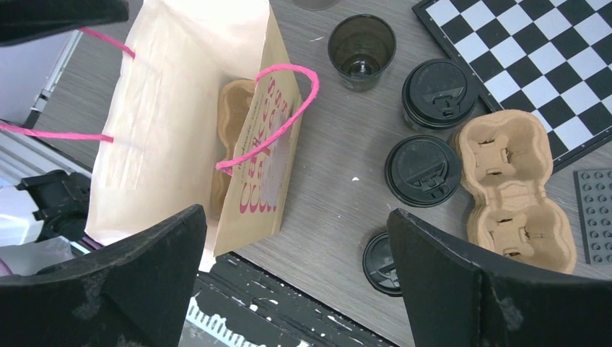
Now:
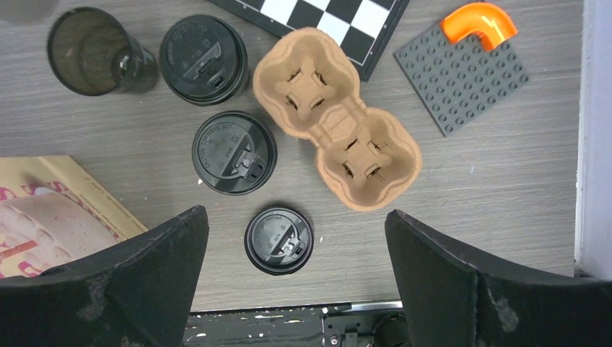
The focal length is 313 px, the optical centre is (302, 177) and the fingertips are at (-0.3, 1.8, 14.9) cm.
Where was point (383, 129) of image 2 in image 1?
[549, 222]
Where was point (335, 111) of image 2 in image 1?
[517, 186]
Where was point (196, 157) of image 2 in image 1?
[396, 157]
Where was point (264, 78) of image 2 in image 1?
[470, 131]
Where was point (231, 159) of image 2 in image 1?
[421, 173]
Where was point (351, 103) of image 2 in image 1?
[532, 187]
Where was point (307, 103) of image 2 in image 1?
[485, 168]
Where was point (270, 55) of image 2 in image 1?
[488, 116]
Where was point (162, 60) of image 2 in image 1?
[413, 77]
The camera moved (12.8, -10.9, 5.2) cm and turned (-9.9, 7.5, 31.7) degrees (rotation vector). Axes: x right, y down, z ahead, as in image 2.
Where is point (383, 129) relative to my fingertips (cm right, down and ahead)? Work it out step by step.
Same point in image 1: (549, 222)
Lens distortion: small
Corrected for the turn = (549, 222) rotated by (9.9, -7.5, -31.7) degrees = (469, 52)
Parallax in x = 469 − 383 = 86 px
Pixels from centre = 469 − 302 = 167 px
Depth = (focal length × move right − pixels from centre × move ahead) / parallax = (313 × 12.8 − 167 × 5.2) / 86 = (4006.4 − 868.4) / 86 = 3138 / 86 = 36.5 cm
Right of the camera = (x − centre x) × depth / focal length = (383 − 302) × 36.5 / 313 = 9.4 cm
Down from the camera = (y − centre y) × depth / focal length = (129 − 177) × 36.5 / 313 = -5.6 cm
Offset = (right, down, depth) − fingertips = (9.4, -5.6, 36.5) − (-0.3, 1.8, 14.9) = (9.7, -7.4, 21.6) cm
Would the fingertips close on that exact spot? no
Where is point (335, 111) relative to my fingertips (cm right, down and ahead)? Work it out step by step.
Same point in image 1: (517, 186)
Lens distortion: small
Corrected for the turn = (517, 186) rotated by (9.9, -7.5, -31.7) degrees = (430, 35)
Parallax in x = 430 − 335 = 95 px
Pixels from centre = 430 − 302 = 128 px
Depth = (focal length × move right − pixels from centre × move ahead) / parallax = (313 × 12.8 − 128 × 5.2) / 95 = (4006.4 − 665.6) / 95 = 3340.8 / 95 = 35.2 cm
Right of the camera = (x − centre x) × depth / focal length = (335 − 302) × 35.2 / 313 = 3.7 cm
Down from the camera = (y − centre y) × depth / focal length = (111 − 177) × 35.2 / 313 = -7.4 cm
Offset = (right, down, depth) − fingertips = (3.7, -7.4, 35.2) − (-0.3, 1.8, 14.9) = (4.0, -9.2, 20.3) cm
Would the fingertips close on that exact spot? no
